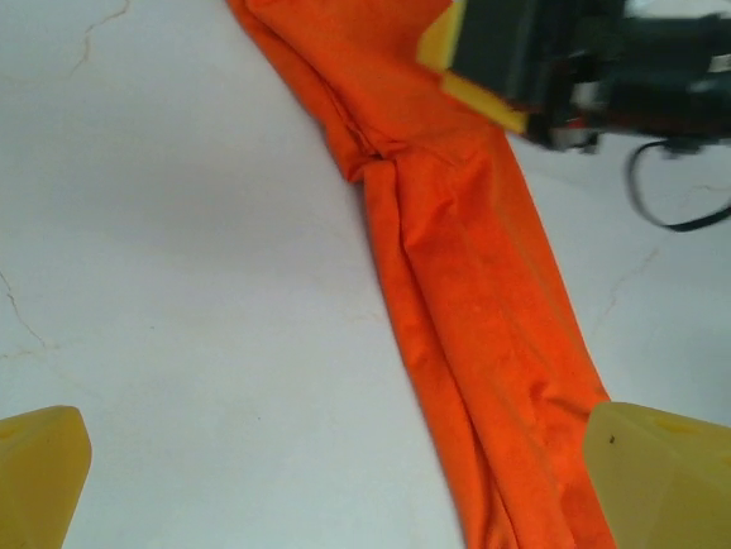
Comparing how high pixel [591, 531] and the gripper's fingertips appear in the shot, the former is lower.
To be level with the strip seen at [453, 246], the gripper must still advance 19.7cm.
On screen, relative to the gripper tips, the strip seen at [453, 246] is higher.
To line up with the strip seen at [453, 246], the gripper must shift right.
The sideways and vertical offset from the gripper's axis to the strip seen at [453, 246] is 7.2cm right and 5.7cm down.
